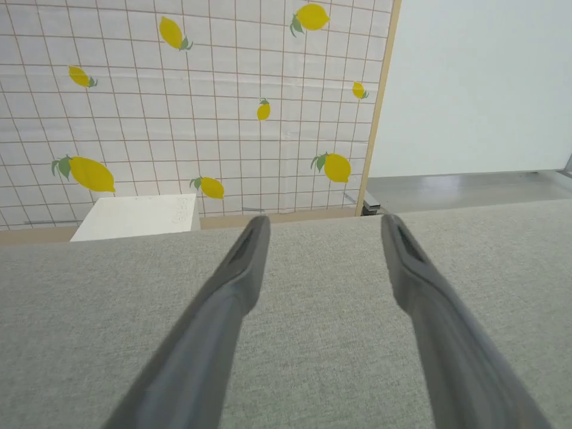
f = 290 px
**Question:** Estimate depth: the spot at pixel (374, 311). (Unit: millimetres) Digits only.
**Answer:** 196

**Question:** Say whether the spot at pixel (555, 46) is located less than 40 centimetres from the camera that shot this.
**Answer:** no

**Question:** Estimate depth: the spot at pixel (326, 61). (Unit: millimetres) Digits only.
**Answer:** 657

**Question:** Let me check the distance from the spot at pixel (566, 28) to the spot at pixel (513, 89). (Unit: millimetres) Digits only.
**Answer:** 277

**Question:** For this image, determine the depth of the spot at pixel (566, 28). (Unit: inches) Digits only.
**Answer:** 35.7

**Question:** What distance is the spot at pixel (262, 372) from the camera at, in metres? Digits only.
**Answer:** 0.160

